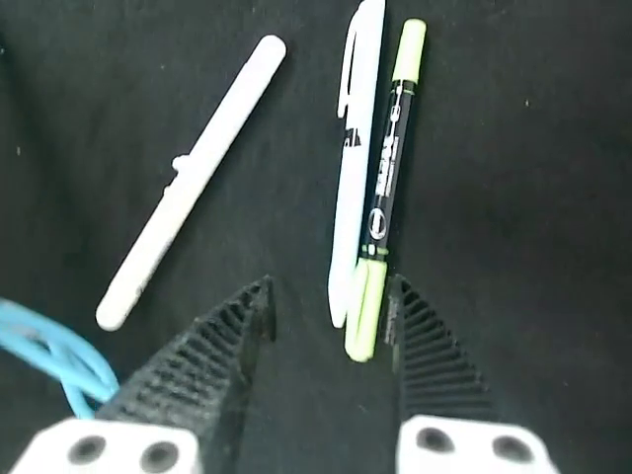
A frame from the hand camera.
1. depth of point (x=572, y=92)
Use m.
Depth: 0.185 metres.
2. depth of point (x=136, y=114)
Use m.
Depth: 0.198 metres.
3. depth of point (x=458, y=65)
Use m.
Depth: 0.187 metres.
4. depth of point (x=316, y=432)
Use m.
Depth: 0.200 metres.
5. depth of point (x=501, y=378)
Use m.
Depth: 0.194 metres.
